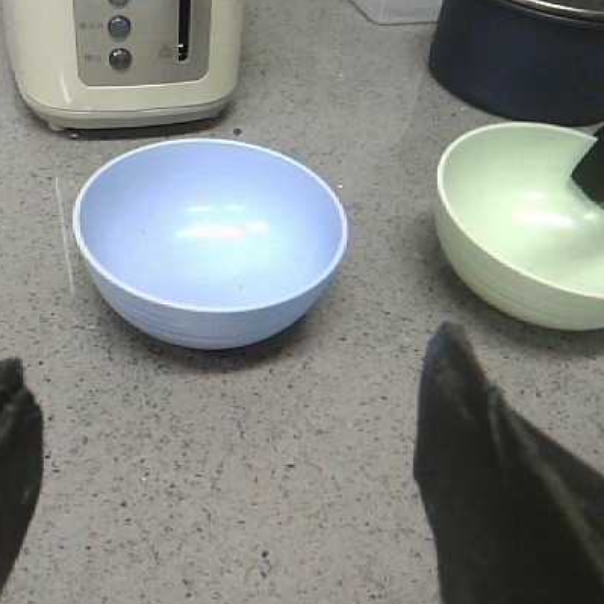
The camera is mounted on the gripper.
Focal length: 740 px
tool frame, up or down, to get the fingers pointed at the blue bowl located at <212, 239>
down
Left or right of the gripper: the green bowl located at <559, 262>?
right
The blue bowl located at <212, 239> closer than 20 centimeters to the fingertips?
no
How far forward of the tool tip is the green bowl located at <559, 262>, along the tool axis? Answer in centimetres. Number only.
30
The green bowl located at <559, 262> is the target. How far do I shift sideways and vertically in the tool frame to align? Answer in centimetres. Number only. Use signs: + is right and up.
(19, -8)
